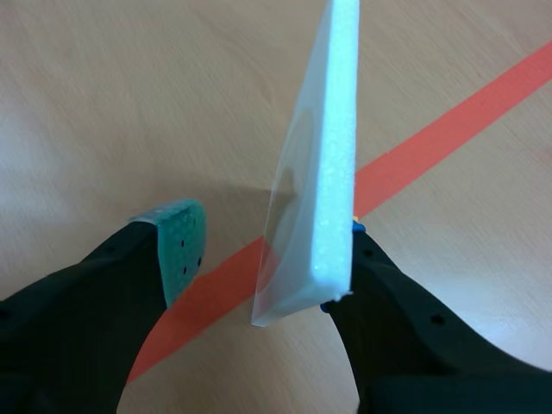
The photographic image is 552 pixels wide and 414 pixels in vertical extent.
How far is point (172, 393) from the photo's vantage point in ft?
0.45

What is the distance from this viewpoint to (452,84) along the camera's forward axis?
0.21m

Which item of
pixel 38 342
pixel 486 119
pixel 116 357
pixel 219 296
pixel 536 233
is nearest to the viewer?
pixel 38 342

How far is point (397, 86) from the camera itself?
20.3cm

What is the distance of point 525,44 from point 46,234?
30.8cm

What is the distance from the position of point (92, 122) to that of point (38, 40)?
68mm

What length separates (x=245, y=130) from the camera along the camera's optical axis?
0.603 feet

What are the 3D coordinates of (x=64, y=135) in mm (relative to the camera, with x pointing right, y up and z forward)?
(-114, 36, 175)

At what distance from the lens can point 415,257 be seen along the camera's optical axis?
16.5cm

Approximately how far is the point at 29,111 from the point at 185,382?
16.1 centimetres

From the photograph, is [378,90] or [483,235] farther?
[378,90]

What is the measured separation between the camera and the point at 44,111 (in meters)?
0.18

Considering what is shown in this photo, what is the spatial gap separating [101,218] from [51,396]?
122 mm

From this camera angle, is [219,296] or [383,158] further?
[383,158]

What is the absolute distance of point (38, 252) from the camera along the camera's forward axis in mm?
153

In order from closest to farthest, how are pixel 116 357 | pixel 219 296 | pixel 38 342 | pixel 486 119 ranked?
pixel 38 342 → pixel 116 357 → pixel 219 296 → pixel 486 119

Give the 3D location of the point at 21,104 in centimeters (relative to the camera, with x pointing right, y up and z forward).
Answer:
(-14.0, 5.4, 17.9)

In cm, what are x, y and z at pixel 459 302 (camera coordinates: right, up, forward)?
(8.5, -4.6, 15.9)

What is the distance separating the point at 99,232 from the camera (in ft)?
0.52

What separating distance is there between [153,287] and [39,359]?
0.125 ft

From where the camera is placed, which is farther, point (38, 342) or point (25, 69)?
point (25, 69)

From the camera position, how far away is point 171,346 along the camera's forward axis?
0.472 feet

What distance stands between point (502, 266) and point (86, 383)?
180 millimetres
